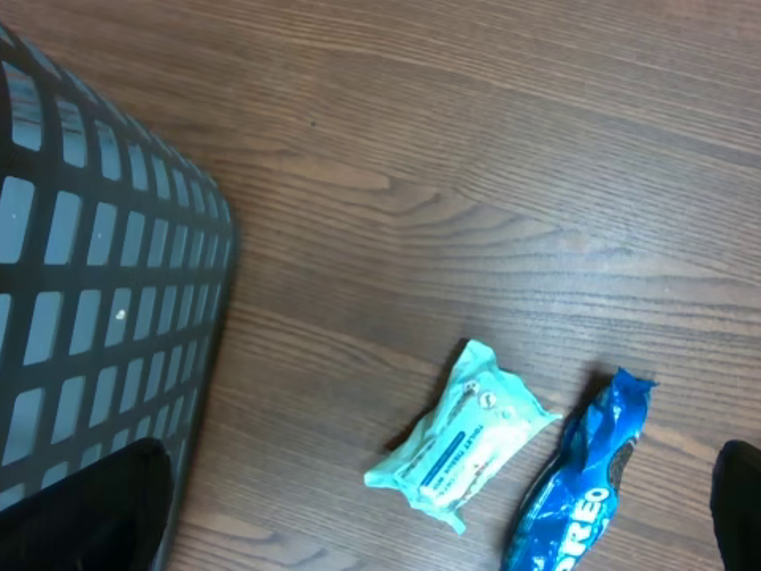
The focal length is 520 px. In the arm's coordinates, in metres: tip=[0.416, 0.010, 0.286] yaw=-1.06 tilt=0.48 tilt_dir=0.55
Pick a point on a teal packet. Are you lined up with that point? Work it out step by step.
Teal packet: pixel (487, 417)
Going straight down, the gripper lands at: (442, 339)
Offset right in the picture ≈ 0.031 m
Offset up in the picture ≈ -0.051 m
Picture right, in the arm's axes = (cos(yaw), sin(yaw)) = (cos(-1.06), sin(-1.06)) = (0.489, -0.872)
Picture up, in the arm's axes = (-sin(yaw), cos(yaw)) = (0.872, 0.489)
Move = offset right × picture right + offset up × picture up = 0.031 × (0.489, -0.872) + (-0.051) × (0.872, 0.489) = (-0.029, -0.052) m
Target = tip + move = (0.416, 0.010) + (-0.029, -0.052) = (0.387, -0.042) m
Length of the move = √((-0.029)² + (-0.052)²) = 0.060 m
Lined up (within 0.02 m)? 0.060 ≥ 0.02, so no
